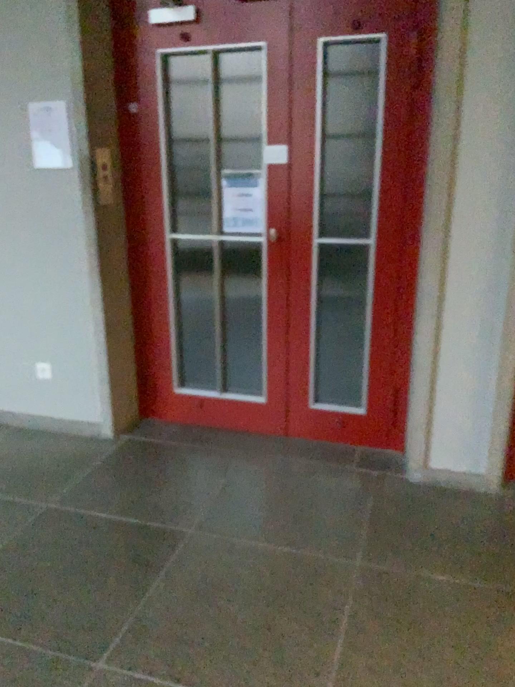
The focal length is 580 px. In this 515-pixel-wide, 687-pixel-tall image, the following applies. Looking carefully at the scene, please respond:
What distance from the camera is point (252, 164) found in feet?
9.27

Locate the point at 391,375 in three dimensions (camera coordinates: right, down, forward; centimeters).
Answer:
(67, 20, 287)

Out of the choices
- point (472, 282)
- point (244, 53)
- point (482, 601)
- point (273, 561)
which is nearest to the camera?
point (482, 601)

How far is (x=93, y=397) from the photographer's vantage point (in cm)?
314

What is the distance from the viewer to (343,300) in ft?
9.33

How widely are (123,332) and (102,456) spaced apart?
2.19ft

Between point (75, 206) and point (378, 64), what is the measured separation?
156 cm

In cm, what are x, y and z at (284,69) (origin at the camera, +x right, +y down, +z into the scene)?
(13, -121, 263)

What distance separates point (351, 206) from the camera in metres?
2.72

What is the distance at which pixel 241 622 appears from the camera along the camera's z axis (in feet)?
6.13

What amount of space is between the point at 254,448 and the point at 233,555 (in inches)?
35.1

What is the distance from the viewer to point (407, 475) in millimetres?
2717

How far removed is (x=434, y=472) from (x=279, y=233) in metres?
1.35

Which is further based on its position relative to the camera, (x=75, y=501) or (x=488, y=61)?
(x=75, y=501)

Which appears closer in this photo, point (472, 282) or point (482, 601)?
point (482, 601)

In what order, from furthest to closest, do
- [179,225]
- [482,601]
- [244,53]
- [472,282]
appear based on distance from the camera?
[179,225], [244,53], [472,282], [482,601]

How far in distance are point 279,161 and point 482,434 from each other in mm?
1568

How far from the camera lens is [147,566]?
2.13 metres

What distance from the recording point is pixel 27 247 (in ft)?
9.96

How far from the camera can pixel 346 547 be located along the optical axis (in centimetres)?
224

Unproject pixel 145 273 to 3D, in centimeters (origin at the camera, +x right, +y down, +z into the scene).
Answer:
(-60, -34, 313)

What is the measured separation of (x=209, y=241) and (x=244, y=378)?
0.86 meters

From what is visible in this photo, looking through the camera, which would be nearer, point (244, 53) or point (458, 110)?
point (458, 110)
